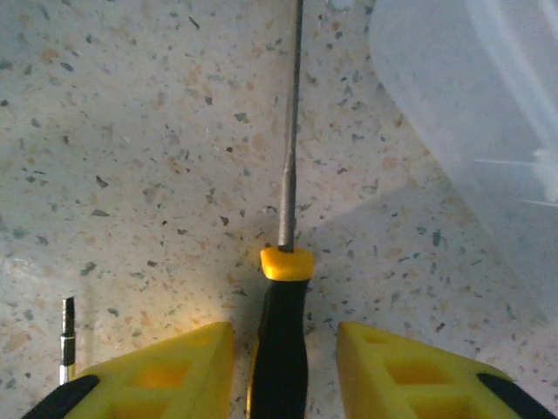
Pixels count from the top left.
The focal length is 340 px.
distance camera to the case lid at pixel (488,131) (mm): 101
est. distance the screwdriver at pixel (279,349) to the surface at (91,222) (mm): 55
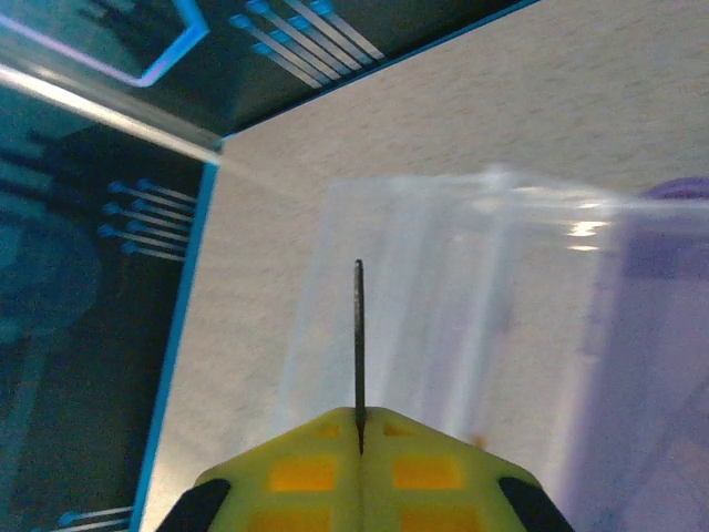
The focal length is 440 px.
distance camera to the surface at (672,430) (mm): 223
est. distance the surface at (633,365) to the surface at (672,430) (mm): 36
